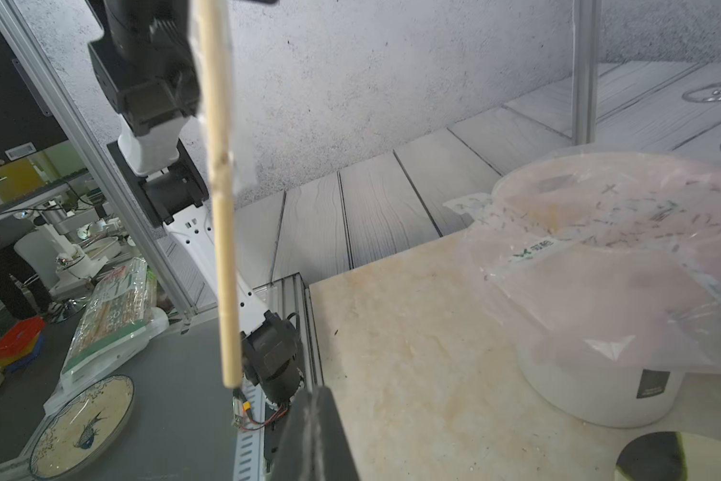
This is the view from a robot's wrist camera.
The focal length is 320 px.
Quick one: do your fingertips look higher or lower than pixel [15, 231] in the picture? lower
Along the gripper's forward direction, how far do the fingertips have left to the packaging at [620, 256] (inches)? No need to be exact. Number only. 6
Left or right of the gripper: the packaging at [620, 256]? right
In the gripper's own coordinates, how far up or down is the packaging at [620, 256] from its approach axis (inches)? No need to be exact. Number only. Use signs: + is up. -2
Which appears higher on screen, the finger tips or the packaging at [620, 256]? the packaging at [620, 256]
